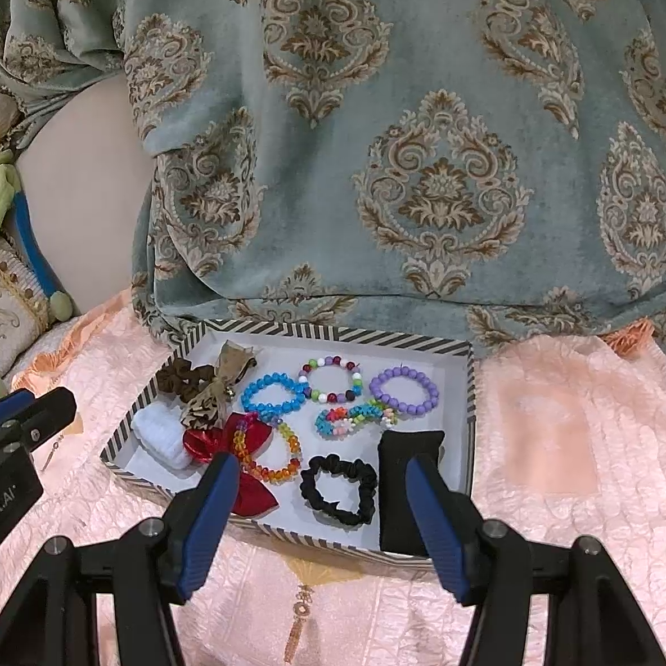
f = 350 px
If the camera wanted to lean toward the teal damask-patterned drape, which way would it lean, left or right?
right

Reading the photo row by row from the bottom, which of the teal damask-patterned drape or the black scrunchie would you reach first?
the black scrunchie

Dragging the mouse pointer from the black scrunchie to the teal damask-patterned drape in this image, which way would it move, left or right?
right

If the image is revealed gradually from the bottom up, which of the teal damask-patterned drape or the black scrunchie appears first?
the black scrunchie

